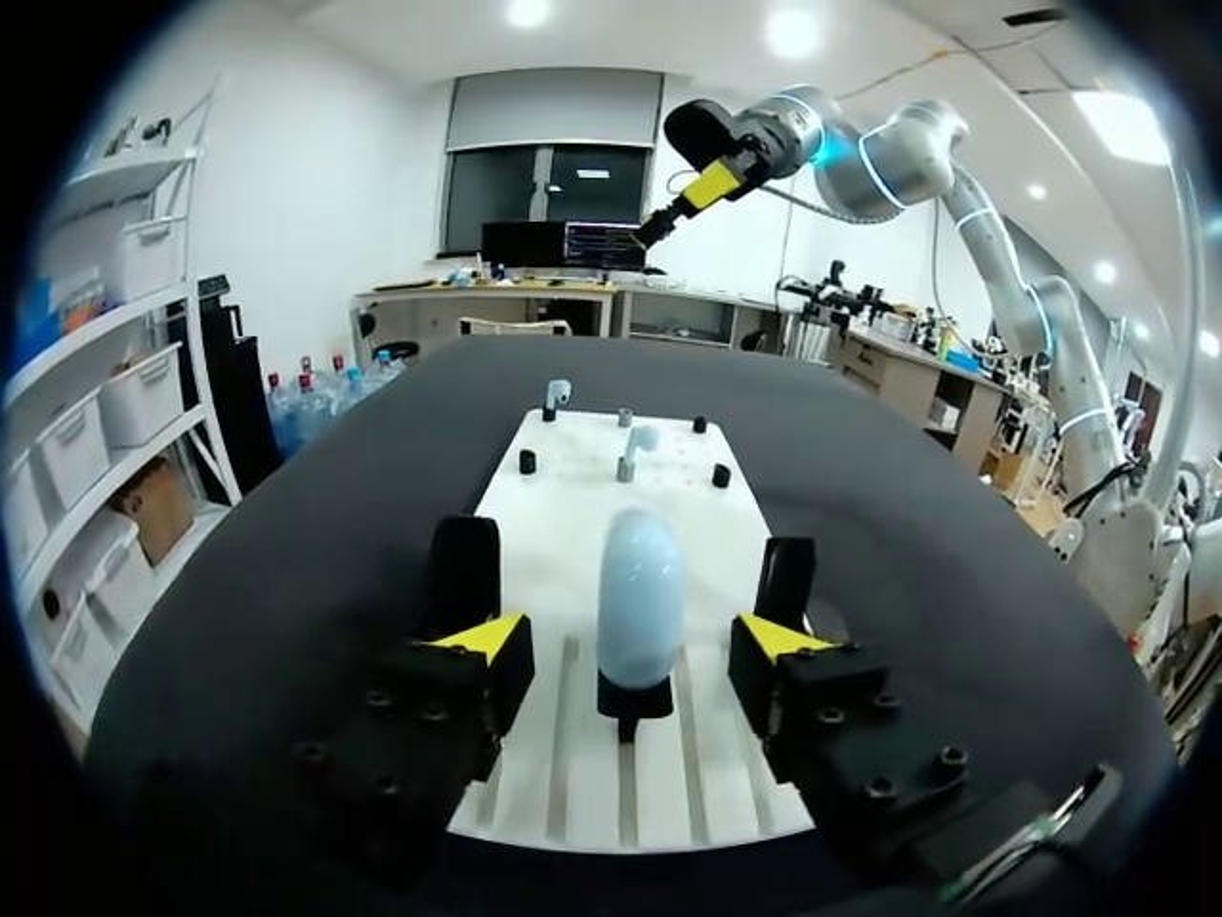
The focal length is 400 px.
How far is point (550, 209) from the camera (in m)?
2.396
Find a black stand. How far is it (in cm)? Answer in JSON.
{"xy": [636, 700], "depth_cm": 9.6}
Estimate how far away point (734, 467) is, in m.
0.273
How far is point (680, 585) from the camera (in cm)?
10.2
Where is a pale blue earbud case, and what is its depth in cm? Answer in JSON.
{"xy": [640, 583], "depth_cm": 9.7}
